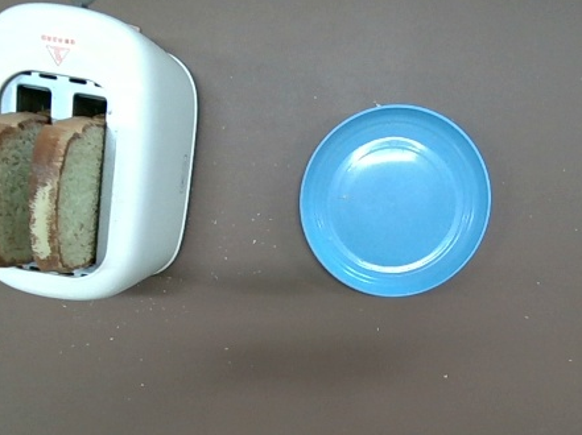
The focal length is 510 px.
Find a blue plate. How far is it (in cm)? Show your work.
Location: (395, 194)
Edge pixels: (300, 201), (490, 201)
Span in the image = 490 − 300 = 190 px
True span ≈ 19.7 cm
Distance = focal length × true span / span in the image = 510 × 19.7 / 190 = 52.9 cm
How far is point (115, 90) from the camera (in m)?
0.375
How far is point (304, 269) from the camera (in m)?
0.569
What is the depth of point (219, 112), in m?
0.532
